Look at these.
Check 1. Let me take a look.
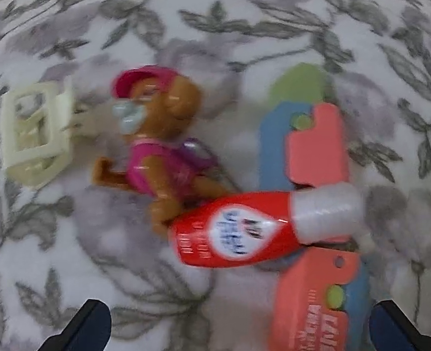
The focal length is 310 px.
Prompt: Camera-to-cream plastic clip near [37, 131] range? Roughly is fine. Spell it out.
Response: Fourteen centimetres.

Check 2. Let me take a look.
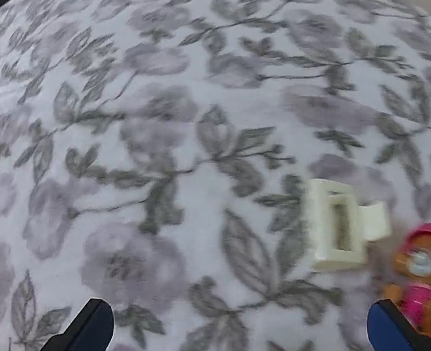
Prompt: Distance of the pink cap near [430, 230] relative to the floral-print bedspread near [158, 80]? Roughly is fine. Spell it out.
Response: Twenty-four centimetres.

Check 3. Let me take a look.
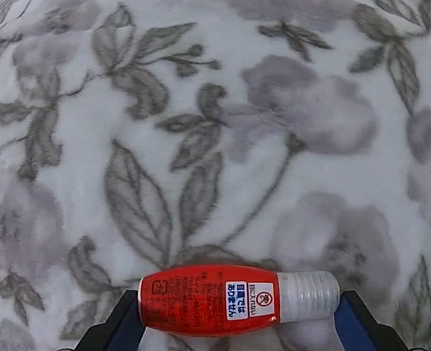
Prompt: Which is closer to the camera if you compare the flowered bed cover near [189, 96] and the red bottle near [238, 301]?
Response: The red bottle.

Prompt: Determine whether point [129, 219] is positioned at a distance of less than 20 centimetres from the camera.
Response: Yes.

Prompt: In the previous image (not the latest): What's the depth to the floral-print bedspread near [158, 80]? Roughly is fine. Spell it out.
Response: Twenty-six centimetres.

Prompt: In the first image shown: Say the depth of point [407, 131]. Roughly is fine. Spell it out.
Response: Sixteen centimetres.

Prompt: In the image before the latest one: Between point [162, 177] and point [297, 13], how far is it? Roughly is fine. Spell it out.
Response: Twenty-four centimetres.

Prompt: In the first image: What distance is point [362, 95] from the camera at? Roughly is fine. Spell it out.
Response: Seventeen centimetres.

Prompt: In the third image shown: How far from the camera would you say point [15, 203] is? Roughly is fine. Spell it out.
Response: Twelve centimetres.

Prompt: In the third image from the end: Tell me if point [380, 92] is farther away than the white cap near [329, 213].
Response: Yes.

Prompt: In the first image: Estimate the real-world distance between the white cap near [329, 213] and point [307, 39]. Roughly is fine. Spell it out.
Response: Fourteen centimetres.

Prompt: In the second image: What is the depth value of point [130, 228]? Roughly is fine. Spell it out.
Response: Twenty centimetres.

